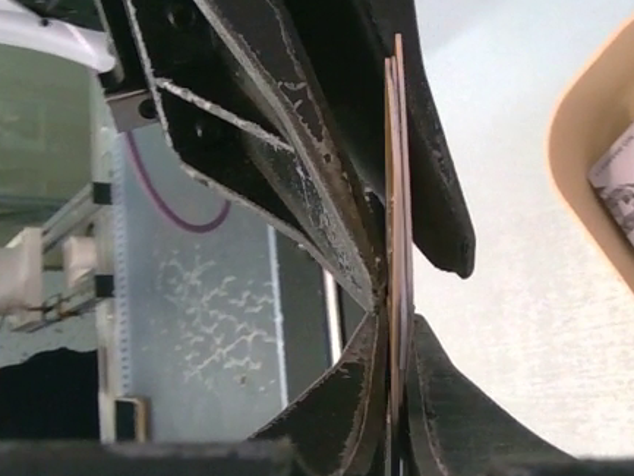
**does the camera sit more than 0.36 meters from the spot at pixel (210,377)
(A) No (B) Yes**
B

**Estimate the distance between the camera and the spot at pixel (494,362).
(A) 0.346 meters (B) 0.179 meters**
A

**Please compute the straight-line distance between the spot at pixel (210,377) and the spot at pixel (362,267).
(A) 0.523 meters (B) 0.845 meters**
A

**Is the spot at pixel (461,13) further back in the scene than the spot at pixel (362,267)?
(A) Yes (B) No**
A

